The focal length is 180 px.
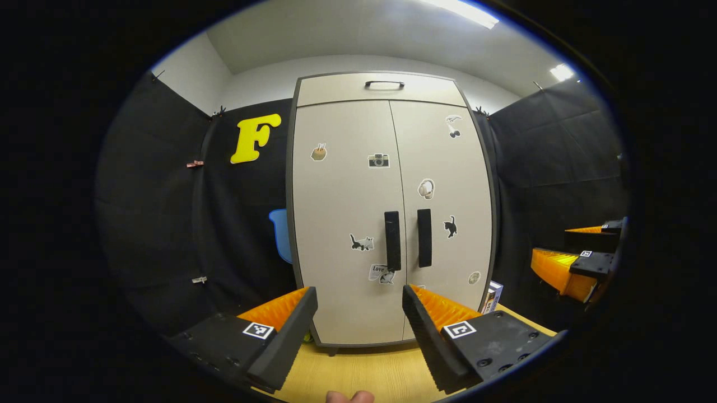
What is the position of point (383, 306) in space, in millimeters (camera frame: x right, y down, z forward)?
(66, 302, 392)

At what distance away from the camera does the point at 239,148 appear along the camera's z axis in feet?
2.508

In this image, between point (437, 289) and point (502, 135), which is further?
point (502, 135)

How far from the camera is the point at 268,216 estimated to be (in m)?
0.776

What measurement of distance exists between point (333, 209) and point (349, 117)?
26.8cm

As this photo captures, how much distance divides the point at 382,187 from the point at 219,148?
3.146 feet

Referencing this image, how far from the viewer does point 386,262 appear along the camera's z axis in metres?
0.395

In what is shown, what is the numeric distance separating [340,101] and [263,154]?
563 millimetres

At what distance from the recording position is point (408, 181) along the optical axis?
15.71 inches

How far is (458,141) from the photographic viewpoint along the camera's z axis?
39.8cm

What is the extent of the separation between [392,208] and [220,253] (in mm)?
929

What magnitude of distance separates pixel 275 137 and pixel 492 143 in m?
1.293

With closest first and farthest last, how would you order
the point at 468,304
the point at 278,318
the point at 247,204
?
the point at 278,318 < the point at 468,304 < the point at 247,204

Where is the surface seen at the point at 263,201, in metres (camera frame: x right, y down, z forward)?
(-0.451, -0.012, 0.774)

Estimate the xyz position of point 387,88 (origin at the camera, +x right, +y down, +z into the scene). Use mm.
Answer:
(85, -382, 414)

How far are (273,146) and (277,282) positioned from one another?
31.21 inches

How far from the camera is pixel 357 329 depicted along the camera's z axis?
392 millimetres

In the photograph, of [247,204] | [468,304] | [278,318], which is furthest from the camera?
[247,204]

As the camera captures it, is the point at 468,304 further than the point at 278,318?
Yes

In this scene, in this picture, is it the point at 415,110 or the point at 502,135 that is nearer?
the point at 415,110

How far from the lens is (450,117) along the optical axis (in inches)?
15.82

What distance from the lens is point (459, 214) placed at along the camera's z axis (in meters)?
0.390

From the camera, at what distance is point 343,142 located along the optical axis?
40.8 centimetres
